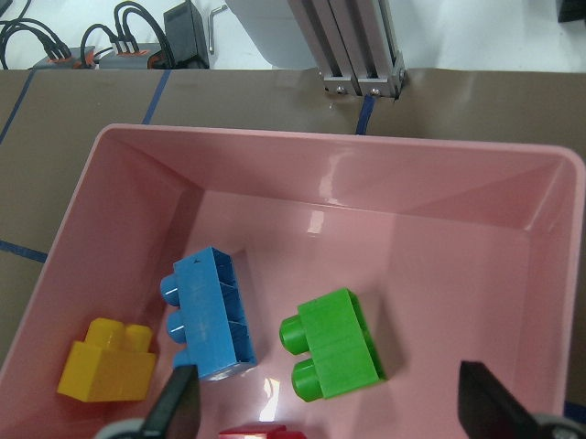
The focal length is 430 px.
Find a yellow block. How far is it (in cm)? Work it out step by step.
Pixel: (108, 366)
Endpoints: (70, 354), (151, 372)
Apparent span = √((151 − 70)² + (372 − 354)²) = 83 px
Actual span ≈ 6.5 cm
Depth = focal length × actual span / apparent span = 430 × 6.5 / 83 = 33.7 cm
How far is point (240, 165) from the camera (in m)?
0.33
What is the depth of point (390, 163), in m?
0.26
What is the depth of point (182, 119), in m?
0.45
